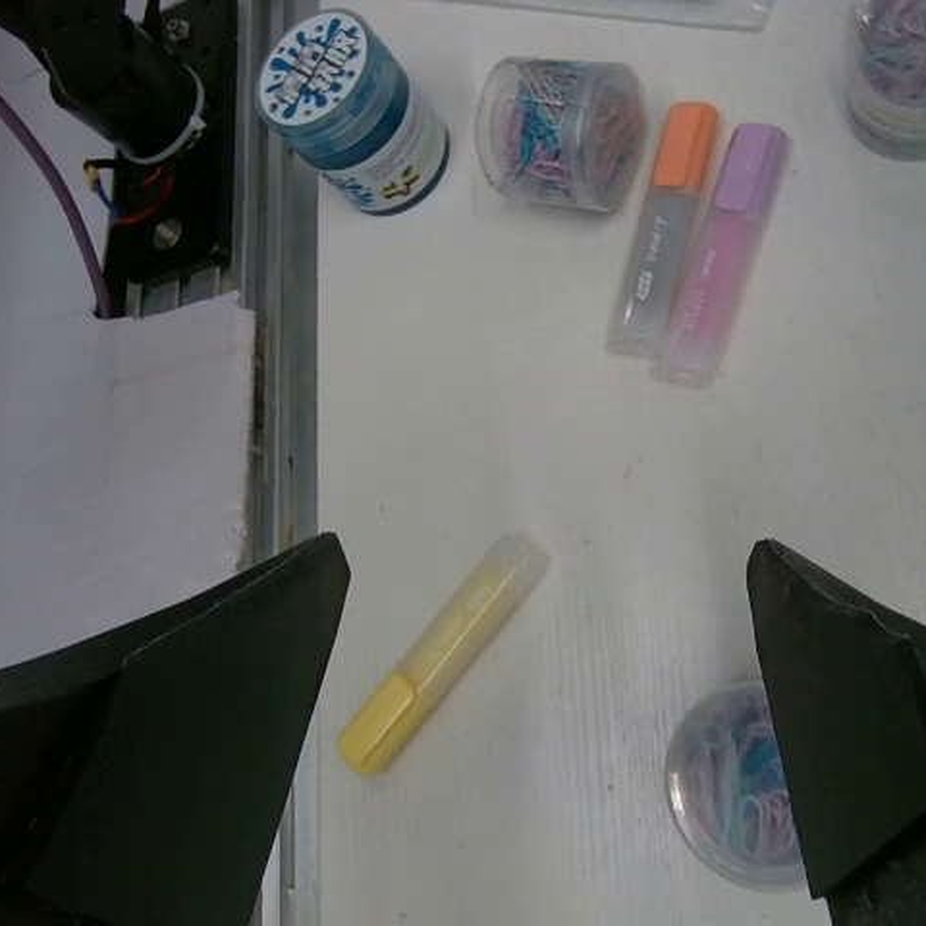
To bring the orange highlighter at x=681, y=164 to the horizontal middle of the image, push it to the left.
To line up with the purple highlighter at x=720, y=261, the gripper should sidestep right.
